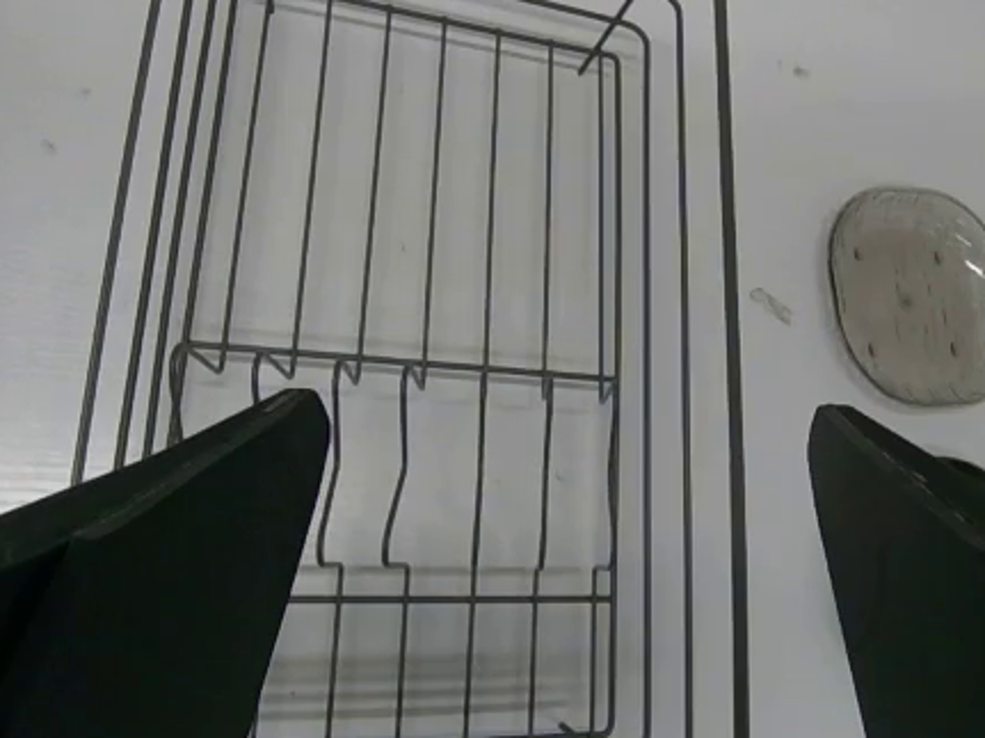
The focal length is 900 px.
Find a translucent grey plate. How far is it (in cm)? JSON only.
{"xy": [922, 282], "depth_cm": 59.0}
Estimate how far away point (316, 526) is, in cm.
41.6
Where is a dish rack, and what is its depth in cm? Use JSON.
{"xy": [423, 190], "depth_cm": 47.9}
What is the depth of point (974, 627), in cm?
8.3
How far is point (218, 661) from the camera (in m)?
0.11
